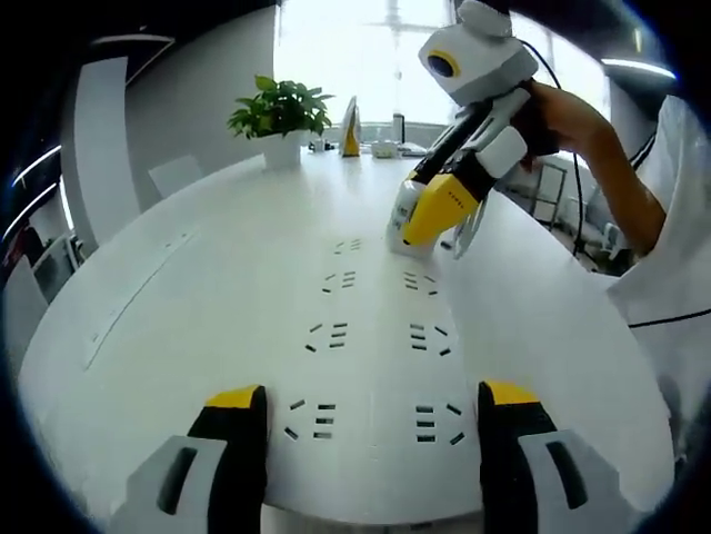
1. Which sits in front relative to the camera, the white desk at pixel x=168, y=289 or the potted plant at pixel x=280, y=111?
white desk
2. Seen from the camera, which is farther off, the white charger at pixel x=402, y=218 or the wide white power strip at pixel x=378, y=335?
white charger
3. Please tell me whether pixel x=428, y=427 or pixel x=401, y=129 is farther from the camera.
pixel x=401, y=129
4. Which of the two, pixel x=434, y=88 or pixel x=551, y=367, is further from the camera?
pixel x=434, y=88
5. what is distance of pixel x=394, y=82 to the camera
Use m. A rough figure will do.
1.58
